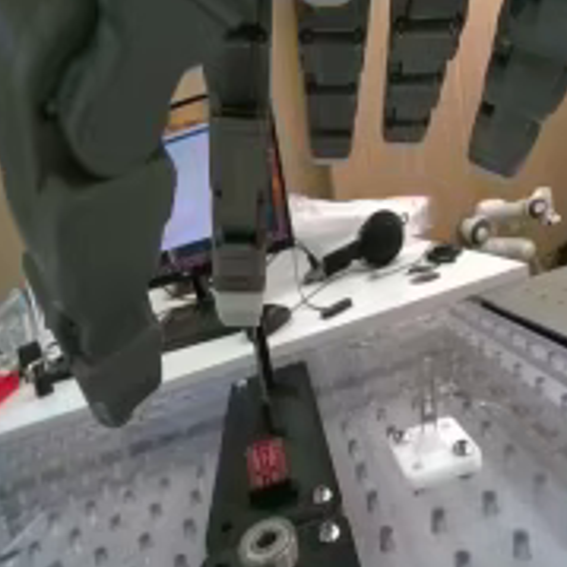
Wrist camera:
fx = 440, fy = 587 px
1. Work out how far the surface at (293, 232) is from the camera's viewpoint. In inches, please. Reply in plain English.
The surface at (293, 232) is at a depth of 41.0 in.
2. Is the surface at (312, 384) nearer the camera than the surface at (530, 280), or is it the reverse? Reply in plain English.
Between the surface at (312, 384) and the surface at (530, 280), the one closer to the camera is the surface at (312, 384).
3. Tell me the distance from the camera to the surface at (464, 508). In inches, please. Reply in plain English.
Relative to the camera, the surface at (464, 508) sits at a depth of 7.5 in.
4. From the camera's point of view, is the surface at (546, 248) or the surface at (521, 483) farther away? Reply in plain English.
Of the surface at (521, 483) and the surface at (546, 248), the camera is farther from the surface at (546, 248).
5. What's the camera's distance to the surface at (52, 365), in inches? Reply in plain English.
The photo places the surface at (52, 365) at a depth of 40.7 in.
